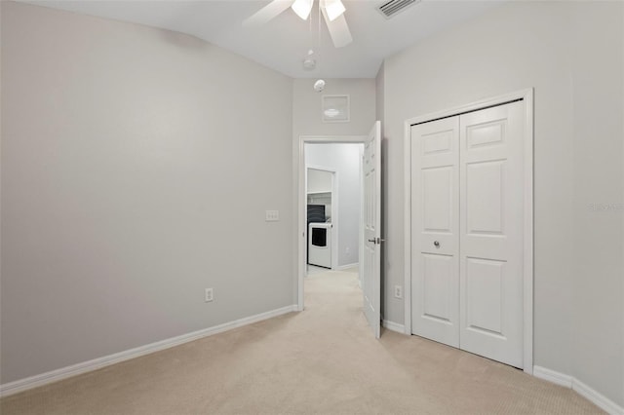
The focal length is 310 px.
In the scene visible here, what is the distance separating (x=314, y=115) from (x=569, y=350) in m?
2.95

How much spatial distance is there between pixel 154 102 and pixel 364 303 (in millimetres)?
2893

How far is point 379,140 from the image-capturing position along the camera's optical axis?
8.93 feet

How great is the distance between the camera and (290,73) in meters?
3.36

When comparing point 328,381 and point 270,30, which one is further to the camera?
point 270,30

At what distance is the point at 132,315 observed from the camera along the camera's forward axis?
239 cm

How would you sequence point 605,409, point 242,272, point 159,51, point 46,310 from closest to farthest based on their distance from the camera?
1. point 605,409
2. point 46,310
3. point 159,51
4. point 242,272

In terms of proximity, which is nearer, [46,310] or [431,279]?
[46,310]

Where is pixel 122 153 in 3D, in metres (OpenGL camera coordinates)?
(-1.46, 0.42, -2.35)

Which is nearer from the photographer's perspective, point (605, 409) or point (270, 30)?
point (605, 409)

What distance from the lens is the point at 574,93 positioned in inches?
76.7

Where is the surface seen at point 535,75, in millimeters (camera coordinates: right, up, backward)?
(1549, 915, -2113)

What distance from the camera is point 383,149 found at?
10.1ft

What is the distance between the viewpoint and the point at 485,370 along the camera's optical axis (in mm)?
2172

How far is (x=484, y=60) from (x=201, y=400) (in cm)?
309

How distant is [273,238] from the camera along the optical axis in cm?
330

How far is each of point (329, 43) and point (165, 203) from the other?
200 centimetres

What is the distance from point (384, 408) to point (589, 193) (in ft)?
5.85

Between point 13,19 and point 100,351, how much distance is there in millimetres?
2328

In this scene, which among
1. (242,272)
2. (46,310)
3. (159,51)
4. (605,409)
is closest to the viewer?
(605,409)

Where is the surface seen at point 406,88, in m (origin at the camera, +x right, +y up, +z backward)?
(0.88, 1.12, -2.85)

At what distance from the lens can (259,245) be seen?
3193 mm

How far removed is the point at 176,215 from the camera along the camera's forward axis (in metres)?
2.62
